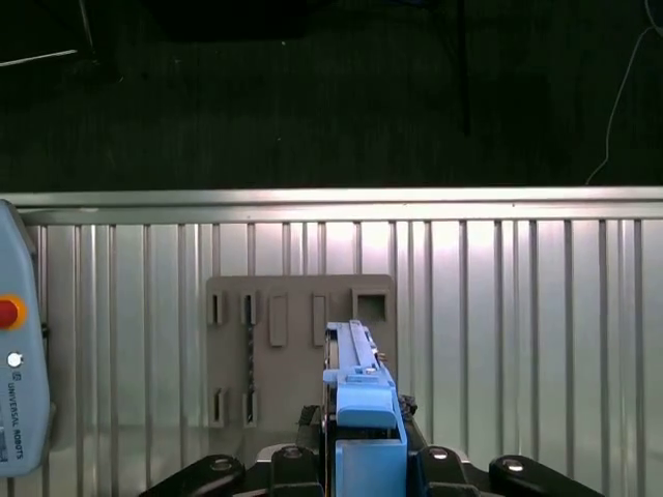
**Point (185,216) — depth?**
About 459 millimetres.

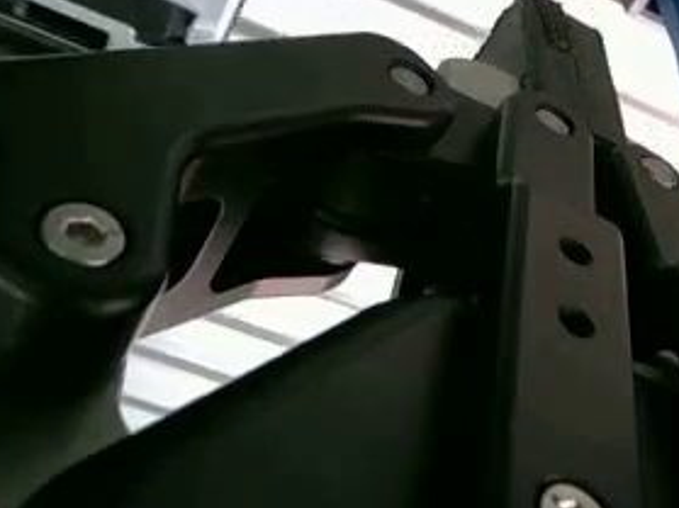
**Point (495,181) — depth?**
About 106 millimetres.

